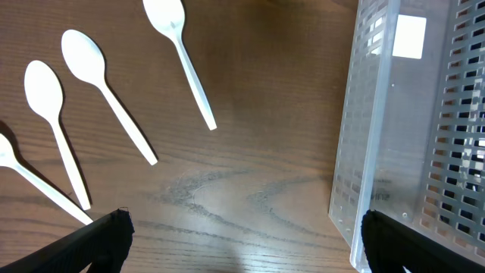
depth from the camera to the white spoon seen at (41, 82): 26.1 cm
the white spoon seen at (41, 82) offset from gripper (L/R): 21.7 cm left
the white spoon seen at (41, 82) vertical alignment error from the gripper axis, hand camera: 1.0 cm up
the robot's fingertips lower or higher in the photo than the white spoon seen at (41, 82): lower
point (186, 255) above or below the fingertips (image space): below
